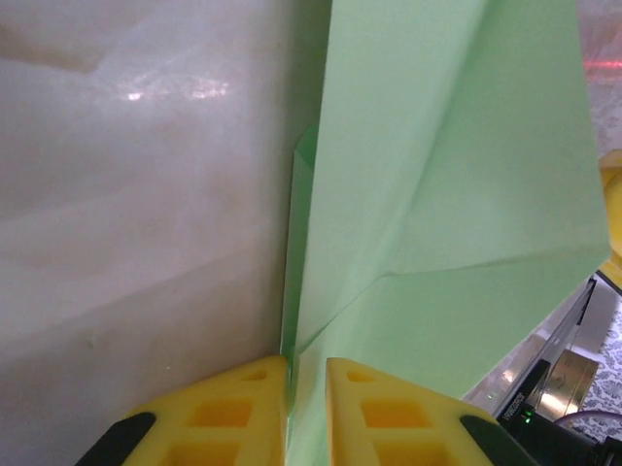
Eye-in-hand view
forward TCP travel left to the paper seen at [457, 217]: 3.5 cm
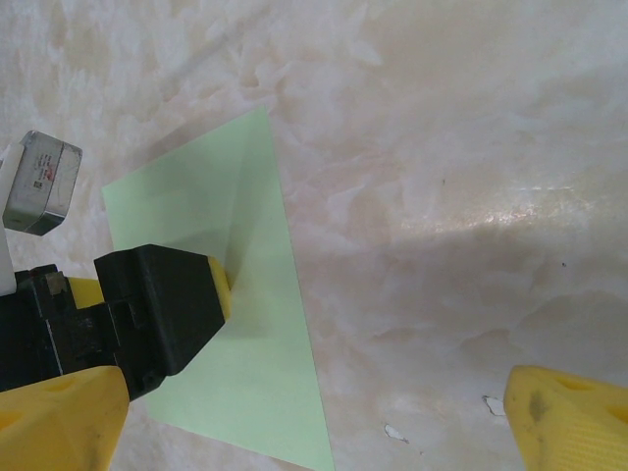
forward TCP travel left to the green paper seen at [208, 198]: 15.3 cm
